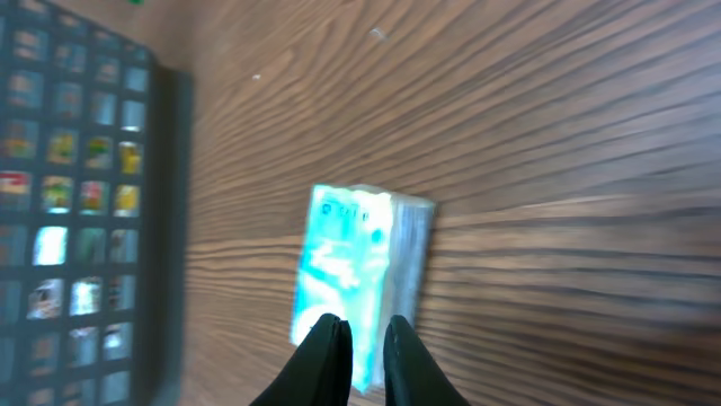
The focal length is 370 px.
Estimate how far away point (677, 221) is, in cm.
9.6
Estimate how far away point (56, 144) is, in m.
0.261
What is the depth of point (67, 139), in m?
0.266
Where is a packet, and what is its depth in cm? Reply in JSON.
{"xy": [355, 265], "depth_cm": 14.1}
